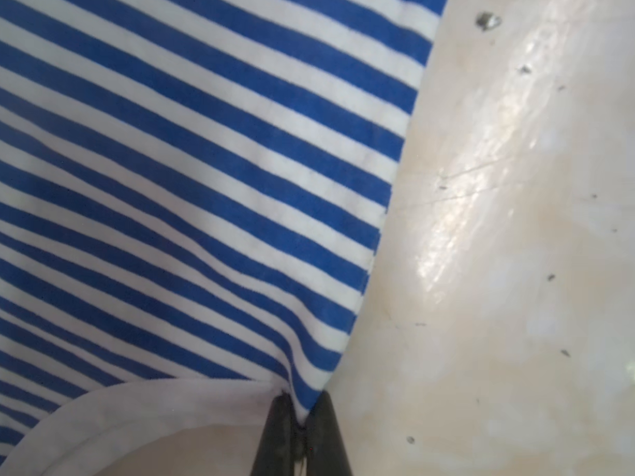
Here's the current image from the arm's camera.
Query: what depth is pixel <411, 322> at
(Unit: inches) Roughly is fine. Return JSON.
Result: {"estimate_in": 4}
Query: Which has more distance from the camera: pixel <294, 180> or pixel <183, 442>? Return JSON.
Result: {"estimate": "pixel <183, 442>"}
Query: What depth does the camera see pixel <395, 355> at? (Unit: inches) Roughly is fine. Return JSON.
Result: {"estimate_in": 4}
Query: depth from camera for pixel <399, 218>
(Unit: inches) Roughly is fine. Return JSON.
Result: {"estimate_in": 3}
Query: What's the depth of pixel <519, 181> in this frame? (Unit: inches) Roughly is fine. Return JSON.
Result: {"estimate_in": 3}
Query: Give me the direct distance from pixel <294, 180> to pixel <183, 442>. (Unit: inches) Roughly is fine. Return JSON.
Result: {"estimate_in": 3}
Query: What's the range from the camera to pixel <363, 23>? (Unit: inches) Roughly is fine. Return JSON.
Result: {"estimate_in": 3}
Query: Straight-line distance, pixel <395, 355> to pixel <363, 23>? (Unit: inches) Roughly is fine. Return JSON.
Result: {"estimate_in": 3}
